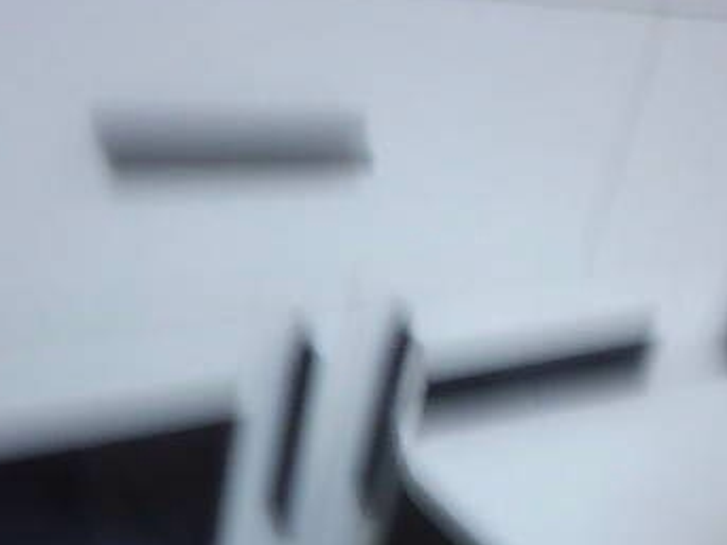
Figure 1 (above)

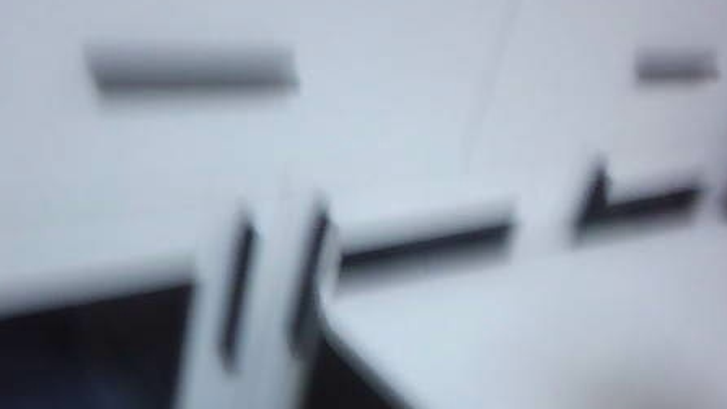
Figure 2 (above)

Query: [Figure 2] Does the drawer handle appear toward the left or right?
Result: left
